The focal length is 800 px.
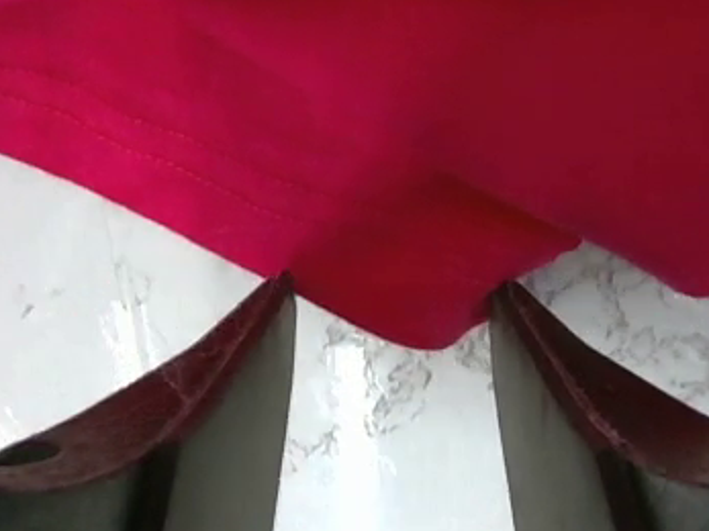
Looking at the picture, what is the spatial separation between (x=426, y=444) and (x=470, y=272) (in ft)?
0.172

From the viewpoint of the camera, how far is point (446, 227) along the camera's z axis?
14.0cm

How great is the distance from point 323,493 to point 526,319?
0.096m

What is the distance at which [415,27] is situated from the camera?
4.67 inches

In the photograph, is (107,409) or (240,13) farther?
(240,13)

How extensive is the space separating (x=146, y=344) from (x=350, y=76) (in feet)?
0.301

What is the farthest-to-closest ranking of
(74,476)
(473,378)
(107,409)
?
(473,378), (107,409), (74,476)

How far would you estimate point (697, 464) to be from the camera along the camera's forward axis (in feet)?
0.220

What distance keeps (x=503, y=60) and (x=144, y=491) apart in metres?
0.083

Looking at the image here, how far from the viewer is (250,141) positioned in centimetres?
14.2

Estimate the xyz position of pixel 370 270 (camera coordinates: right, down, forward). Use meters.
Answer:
(0.003, 0.001, 0.147)

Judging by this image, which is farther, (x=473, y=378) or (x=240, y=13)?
(x=473, y=378)

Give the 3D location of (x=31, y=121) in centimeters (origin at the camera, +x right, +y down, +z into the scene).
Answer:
(-6.0, -2.7, 14.9)

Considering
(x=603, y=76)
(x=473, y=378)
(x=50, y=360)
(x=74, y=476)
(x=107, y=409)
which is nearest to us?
(x=74, y=476)

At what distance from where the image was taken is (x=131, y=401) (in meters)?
0.094

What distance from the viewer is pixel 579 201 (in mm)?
127

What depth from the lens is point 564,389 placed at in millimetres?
92

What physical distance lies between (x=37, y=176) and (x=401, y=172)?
83 millimetres

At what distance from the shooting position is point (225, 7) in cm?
12.5

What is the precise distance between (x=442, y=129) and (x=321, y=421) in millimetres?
83

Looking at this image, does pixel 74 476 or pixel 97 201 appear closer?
pixel 74 476

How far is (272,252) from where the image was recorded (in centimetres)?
15.4

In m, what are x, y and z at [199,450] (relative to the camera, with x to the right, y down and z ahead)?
(-0.015, 0.017, 0.079)
